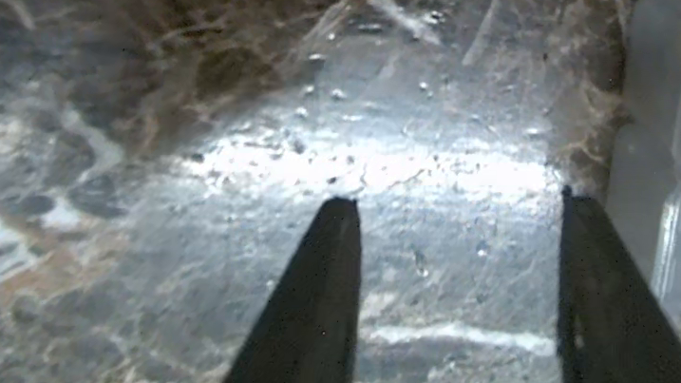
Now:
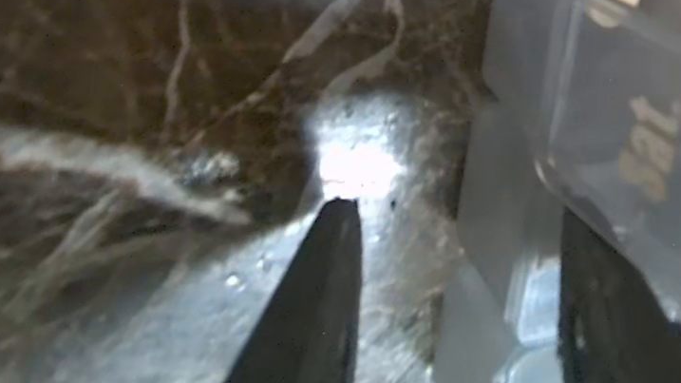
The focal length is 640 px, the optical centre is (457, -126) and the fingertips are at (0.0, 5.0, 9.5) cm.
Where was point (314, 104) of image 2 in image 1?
out of view
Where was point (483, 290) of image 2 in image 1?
[648, 155]
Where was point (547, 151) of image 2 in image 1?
out of view
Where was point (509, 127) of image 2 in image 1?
[670, 8]
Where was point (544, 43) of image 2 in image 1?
out of view
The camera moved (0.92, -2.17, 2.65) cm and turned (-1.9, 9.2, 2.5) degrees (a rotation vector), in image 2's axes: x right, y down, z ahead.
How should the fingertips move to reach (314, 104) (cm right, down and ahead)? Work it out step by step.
Same point in image 1: out of view, so can't triangulate
Estimated depth: about 9.8 cm
Right of the camera: about -2.2 cm
Down from the camera: about 3.3 cm
From the fingertips = (right, down, depth) - fingertips = (-2.2, 3.3, 9.8) - (0.0, 5.0, 9.5) = (-2.2, -1.7, 0.3) cm
Between the fingers? maybe
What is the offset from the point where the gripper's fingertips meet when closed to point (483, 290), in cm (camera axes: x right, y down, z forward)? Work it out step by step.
Same point in image 1: (648, 155)
Lens distortion: small
Corrected for the turn = (648, 155) rotated by (1.9, -9.2, -2.5) degrees = (549, 115)
Shift in y = 115 - 290 = -175 px
Pixels from centre = 115 - (-126) = 241 px
Depth = (focal length * move down - pixels from centre * move ahead) / shift = (640 * (-2.17) - 241 * 2.65) / (-175) = (-1388.8 - 638.65) / (-175) = -2027.45 / (-175) = 11.6 cm
Right of the camera: about 0.5 cm
Down from the camera: about 7.1 cm
From the fingertips = (right, down, depth) - fingertips = (0.5, 7.1, 11.6) - (0.0, 5.0, 9.5) = (0.5, 2.1, 2.1) cm
Between the fingers? no
